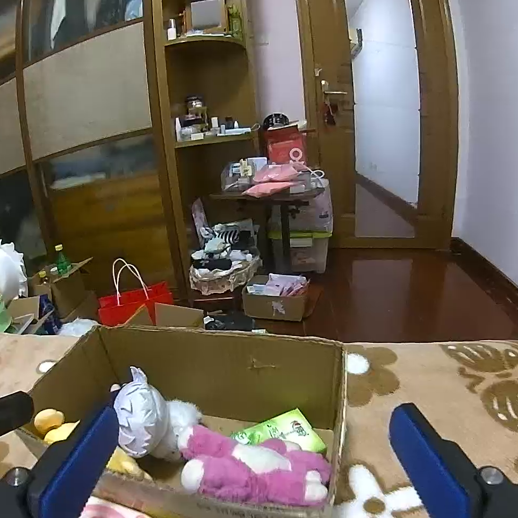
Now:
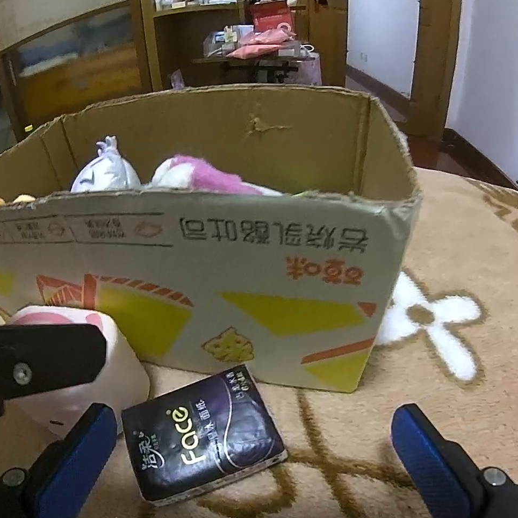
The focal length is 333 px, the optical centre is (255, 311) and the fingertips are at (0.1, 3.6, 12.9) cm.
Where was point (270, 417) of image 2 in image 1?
out of view
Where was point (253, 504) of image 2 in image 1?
out of view
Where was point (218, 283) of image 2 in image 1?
out of view
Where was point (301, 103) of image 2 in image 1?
[288, 349]
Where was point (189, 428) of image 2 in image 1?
out of view
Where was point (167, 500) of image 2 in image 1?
out of view
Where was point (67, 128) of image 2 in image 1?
[104, 338]
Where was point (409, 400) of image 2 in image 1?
out of view
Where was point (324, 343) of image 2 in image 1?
out of view
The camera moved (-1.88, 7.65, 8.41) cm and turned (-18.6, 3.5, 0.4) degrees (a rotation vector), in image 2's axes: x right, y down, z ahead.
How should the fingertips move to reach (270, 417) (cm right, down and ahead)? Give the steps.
Match in image 1: out of view, so can't triangulate
Depth ≈ 13.4 cm
Right of the camera = (x - centre x) · depth / focal length = (270 - 255) · 13.4 / 333 = 0.6 cm
Down from the camera = (y - centre y) · depth / focal length = (417 - 311) · 13.4 / 333 = 4.3 cm
From the fingertips = (right, down, depth) - fingertips = (0.6, 4.3, 13.4) - (0.1, 3.6, 12.9) = (0.5, 0.7, 0.5) cm
Between the fingers? yes
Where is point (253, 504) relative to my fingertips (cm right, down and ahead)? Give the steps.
Match in image 1: out of view, so can't triangulate
Depth ≈ 12.6 cm
Right of the camera ≈ -0.1 cm
Down from the camera ≈ 8.3 cm
From the fingertips = (right, down, depth) - fingertips = (-0.1, 8.3, 12.6) - (0.1, 3.6, 12.9) = (-0.2, 4.7, -0.3) cm
Between the fingers? no
